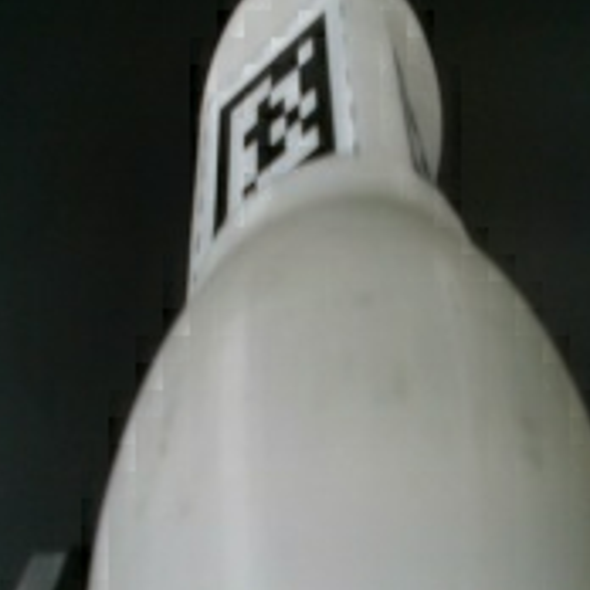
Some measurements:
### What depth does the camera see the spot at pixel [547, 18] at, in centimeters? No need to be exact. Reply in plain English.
From the viewpoint of this photo, the spot at pixel [547, 18] is 23cm away.

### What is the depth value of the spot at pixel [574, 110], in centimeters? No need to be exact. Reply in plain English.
From the viewpoint of this photo, the spot at pixel [574, 110] is 23cm away.

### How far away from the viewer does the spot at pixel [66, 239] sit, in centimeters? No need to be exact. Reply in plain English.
From the lens, the spot at pixel [66, 239] is about 19cm away.

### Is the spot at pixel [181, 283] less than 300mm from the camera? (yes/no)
yes

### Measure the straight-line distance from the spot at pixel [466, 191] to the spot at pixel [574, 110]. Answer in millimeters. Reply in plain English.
The Euclidean distance from the spot at pixel [466, 191] to the spot at pixel [574, 110] measures 56mm.

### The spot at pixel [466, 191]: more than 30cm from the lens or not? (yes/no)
no

